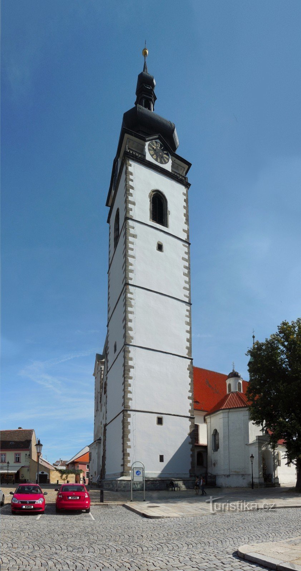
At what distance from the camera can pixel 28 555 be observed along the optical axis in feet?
26.8

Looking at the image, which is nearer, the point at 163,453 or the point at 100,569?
the point at 100,569

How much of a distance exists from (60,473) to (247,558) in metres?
54.0

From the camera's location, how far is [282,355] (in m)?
23.9

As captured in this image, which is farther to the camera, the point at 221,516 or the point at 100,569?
the point at 221,516

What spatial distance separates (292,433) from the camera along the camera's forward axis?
21.6m

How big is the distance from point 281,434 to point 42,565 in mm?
17285

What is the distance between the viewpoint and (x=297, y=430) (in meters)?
21.4

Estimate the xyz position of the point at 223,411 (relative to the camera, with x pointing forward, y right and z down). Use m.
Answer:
(32.00, 5.25, 9.06)

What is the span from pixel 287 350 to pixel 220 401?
11.6 meters

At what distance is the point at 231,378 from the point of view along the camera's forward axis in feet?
119

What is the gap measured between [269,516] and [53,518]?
6612mm

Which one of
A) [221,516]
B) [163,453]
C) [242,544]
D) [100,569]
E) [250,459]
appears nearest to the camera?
[100,569]

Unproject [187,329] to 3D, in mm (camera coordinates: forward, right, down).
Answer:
(28125, 2360, 2789)

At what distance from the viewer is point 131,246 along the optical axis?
27.5 m

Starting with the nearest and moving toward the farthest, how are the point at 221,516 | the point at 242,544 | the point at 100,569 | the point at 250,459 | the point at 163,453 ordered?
the point at 100,569 < the point at 242,544 < the point at 221,516 < the point at 163,453 < the point at 250,459

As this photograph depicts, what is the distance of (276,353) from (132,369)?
7816 millimetres

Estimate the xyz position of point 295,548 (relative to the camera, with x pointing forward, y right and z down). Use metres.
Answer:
(7.96, 2.59, 4.71)

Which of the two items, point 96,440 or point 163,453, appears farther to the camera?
point 96,440

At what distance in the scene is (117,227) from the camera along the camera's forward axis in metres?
31.8

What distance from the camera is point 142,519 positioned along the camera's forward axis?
13336 mm

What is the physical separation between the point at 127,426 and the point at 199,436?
14001 mm

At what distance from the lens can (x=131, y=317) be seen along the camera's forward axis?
25562 millimetres
